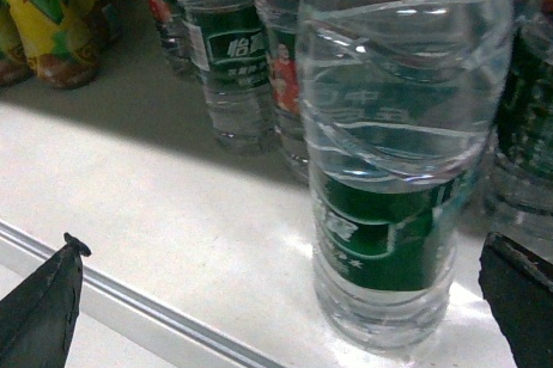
Is the gripper more to the left than the bottle at (x=405, y=31) is?
[a] Yes
[b] No
a

After a 2.6 centimeters push forward along its pointing axis, is the end effector still shy of the bottle at (x=405, y=31)?
[a] No
[b] Yes
b

